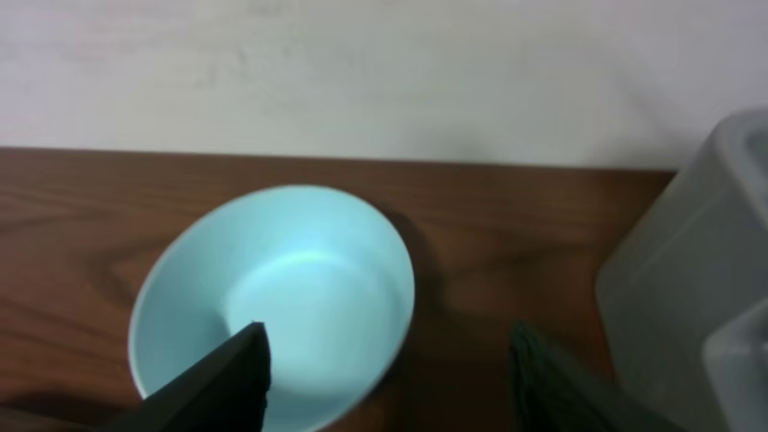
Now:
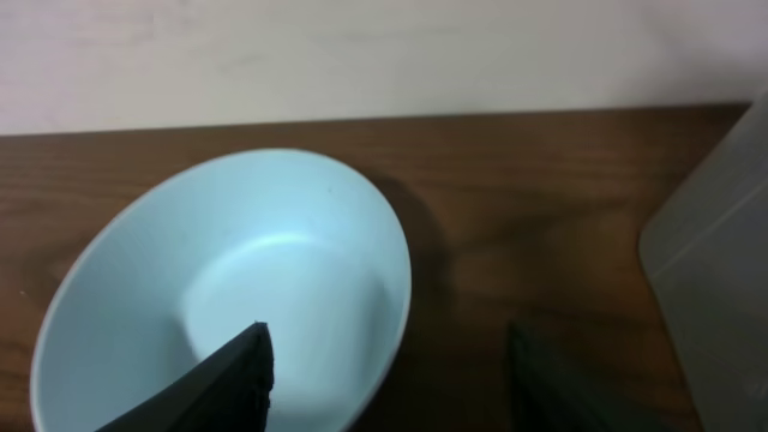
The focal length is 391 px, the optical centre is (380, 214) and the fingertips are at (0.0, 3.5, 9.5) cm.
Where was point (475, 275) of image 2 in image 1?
[464, 297]
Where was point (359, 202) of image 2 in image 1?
[375, 233]
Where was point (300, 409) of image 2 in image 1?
[321, 391]
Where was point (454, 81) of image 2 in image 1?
[455, 135]
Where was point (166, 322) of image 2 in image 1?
[213, 317]
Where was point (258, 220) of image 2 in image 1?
[292, 240]
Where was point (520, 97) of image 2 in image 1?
[509, 152]
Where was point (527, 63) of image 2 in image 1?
[516, 126]
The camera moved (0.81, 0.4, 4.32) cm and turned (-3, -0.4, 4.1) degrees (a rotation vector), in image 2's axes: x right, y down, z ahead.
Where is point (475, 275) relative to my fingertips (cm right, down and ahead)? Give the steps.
Same point in image 1: (464, 297)
Lens distortion: small
Without the rotation = (464, 297) rotated by (3, 0.4, -4.1) degrees = (471, 270)
Disparity in y = 270 - 275 = -5 px, too small to triangulate
Depth by eye ≈ 16.8 cm
Right of the camera = (x - centre x) * depth / focal length = (475 - 380) * 16.8 / 391 = 4.1 cm
Down from the camera = (y - centre y) * depth / focal length = (275 - 214) * 16.8 / 391 = 2.6 cm
From the fingertips = (right, down, depth) - fingertips = (4.1, 2.6, 16.8) - (0.0, 3.5, 9.5) = (4.1, -0.9, 7.3) cm
Between the fingers? no
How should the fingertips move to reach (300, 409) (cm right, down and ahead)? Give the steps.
Same point in image 1: (321, 391)
Lens distortion: small
Without the rotation = (321, 391) rotated by (3, 0.4, -4.1) degrees = (337, 370)
Disparity in y = 370 - 409 = -39 px
Pixels from centre = 370 - 214 = 156 px
Depth = (focal length * move down - pixels from centre * move ahead) / disparity = (391 * 0.4 - 156 * 4.32) / (-39) = (156.4 - 673.92) / (-39) = -517.52 / (-39) = 13.3 cm
Right of the camera = (x - centre x) * depth / focal length = (300 - 380) * 13.3 / 391 = -2.7 cm
Down from the camera = (y - centre y) * depth / focal length = (409 - 214) * 13.3 / 391 = 6.6 cm
From the fingertips = (right, down, depth) - fingertips = (-2.7, 6.6, 13.3) - (0.0, 3.5, 9.5) = (-2.7, 3.1, 3.8) cm
Between the fingers? no
